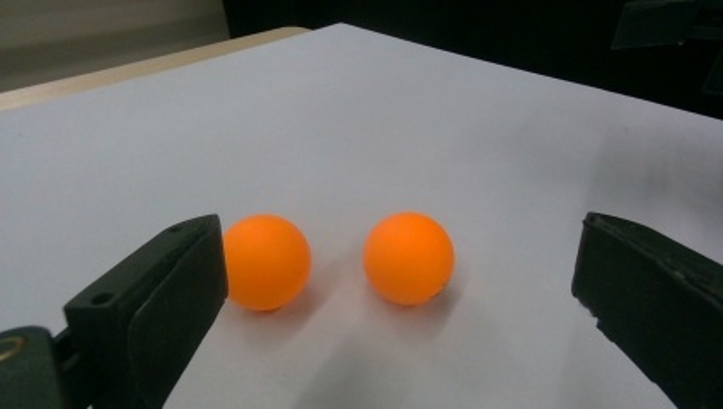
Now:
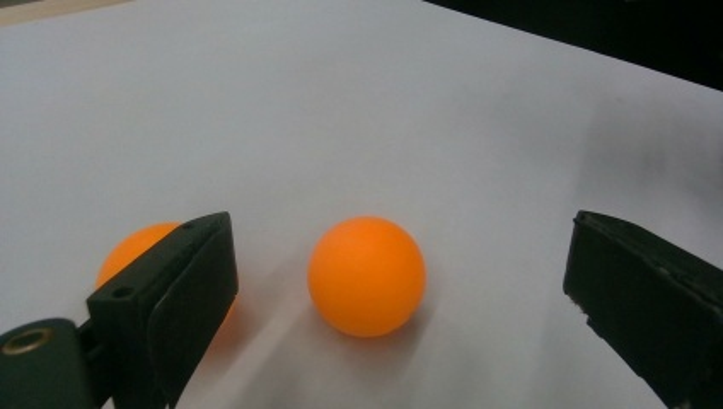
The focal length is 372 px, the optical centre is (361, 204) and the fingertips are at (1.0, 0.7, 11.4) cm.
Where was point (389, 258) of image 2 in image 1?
[426, 239]
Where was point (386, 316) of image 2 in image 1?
[422, 288]
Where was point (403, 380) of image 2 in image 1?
[437, 342]
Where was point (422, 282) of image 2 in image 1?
[451, 262]
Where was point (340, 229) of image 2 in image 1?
[387, 220]
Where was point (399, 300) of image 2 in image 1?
[433, 276]
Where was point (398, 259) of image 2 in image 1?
[431, 245]
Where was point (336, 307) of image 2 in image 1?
[385, 282]
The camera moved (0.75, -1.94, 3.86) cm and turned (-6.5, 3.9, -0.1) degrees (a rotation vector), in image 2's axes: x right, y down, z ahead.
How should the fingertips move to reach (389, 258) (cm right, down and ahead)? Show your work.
Match in image 1: (426, 239)
Lens distortion: small
Without the rotation = (426, 239) rotated by (6.5, -3.9, 0.1) degrees = (400, 197)
Shift in y = 197 - 258 = -61 px
Pixels from centre = 197 - 204 = -7 px
Depth = (focal length × move down - pixels from centre × move ahead) / shift = (372 × (-1.94) - (-7) × 3.86) / (-61) = (-721.68 - (-27.02)) / (-61) = -694.66 / (-61) = 11.4 cm
Right of the camera = (x - centre x) × depth / focal length = (389 - 361) × 11.4 / 372 = 0.9 cm
Down from the camera = (y - centre y) × depth / focal length = (258 - 204) × 11.4 / 372 = 1.7 cm
Offset = (right, down, depth) - fingertips = (0.9, 1.7, 11.4) - (1.0, 0.7, 11.4) = (-0.1, 1.0, 0.0) cm
Would closing now pinch that exact spot? yes
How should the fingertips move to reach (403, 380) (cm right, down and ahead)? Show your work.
Match in image 1: (437, 342)
Lens distortion: small
Without the rotation = (437, 342) rotated by (6.5, -3.9, 0.1) degrees = (409, 295)
Shift in y = 295 - 380 = -85 px
Pixels from centre = 295 - 204 = 91 px
Depth = (focal length × move down - pixels from centre × move ahead) / shift = (372 × (-1.94) - 91 × 3.86) / (-85) = (-721.68 - 351.26) / (-85) = -1072.94 / (-85) = 12.6 cm
Right of the camera = (x - centre x) × depth / focal length = (403 - 361) × 12.6 / 372 = 1.4 cm
Down from the camera = (y - centre y) × depth / focal length = (380 - 204) × 12.6 / 372 = 6.0 cm
Offset = (right, down, depth) - fingertips = (1.4, 6.0, 12.6) - (1.0, 0.7, 11.4) = (0.4, 5.3, 1.2) cm
Would closing now pinch that exact spot? no
